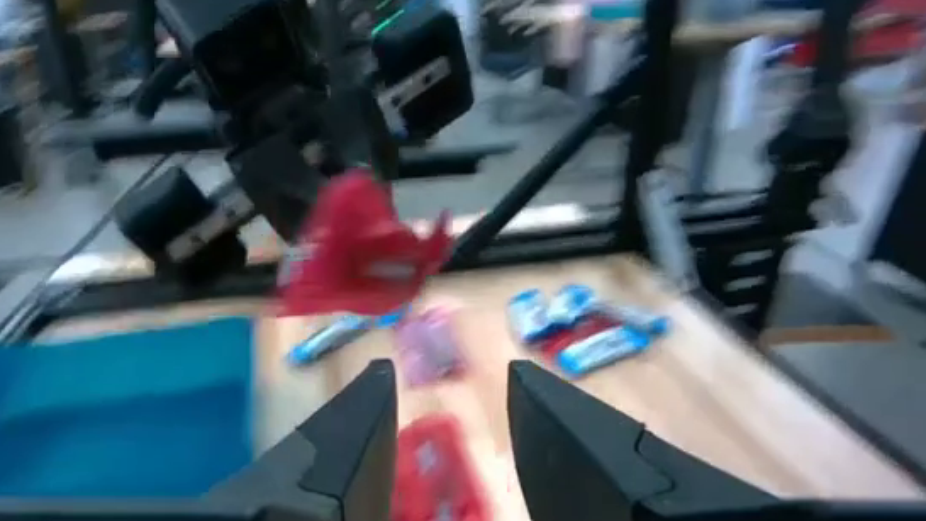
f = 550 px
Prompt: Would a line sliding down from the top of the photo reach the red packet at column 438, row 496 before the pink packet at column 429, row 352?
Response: no

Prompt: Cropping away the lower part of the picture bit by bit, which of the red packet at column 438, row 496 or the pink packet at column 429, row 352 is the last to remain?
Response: the pink packet

